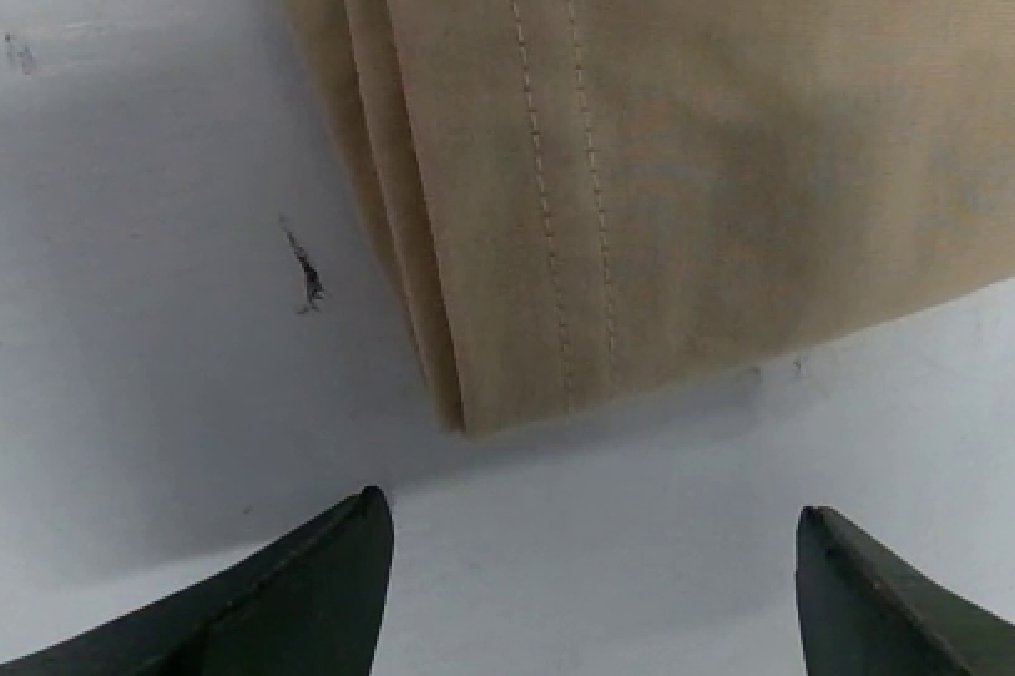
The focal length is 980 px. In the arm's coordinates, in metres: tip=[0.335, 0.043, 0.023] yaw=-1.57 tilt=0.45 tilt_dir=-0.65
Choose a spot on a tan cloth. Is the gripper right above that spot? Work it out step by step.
Tan cloth: pixel (702, 88)
Going straight down, the gripper lands at: (568, 469)
Error right in the picture ≈ 0.017 m
Error up in the picture ≈ 0.063 m
Picture right, in the arm's axes = (cos(yaw), sin(yaw)) = (cos(-1.57), sin(-1.57)) = (0.001, -1.000)
Picture up, in the arm's axes = (-sin(yaw), cos(yaw)) = (1.000, 0.001)
Move = error right * picture right + error up * picture up = 0.017 * (0.001, -1.000) + 0.063 * (1.000, 0.001) = (0.063, -0.017) m
New position = tip + move = (0.335, 0.043) + (0.063, -0.017) = (0.398, 0.026) m
Length of the move = sqrt(0.063^2 + (-0.017)^2) = 0.065 m
Lined up (within 0.02 m)? 0.065 >= 0.02, so no
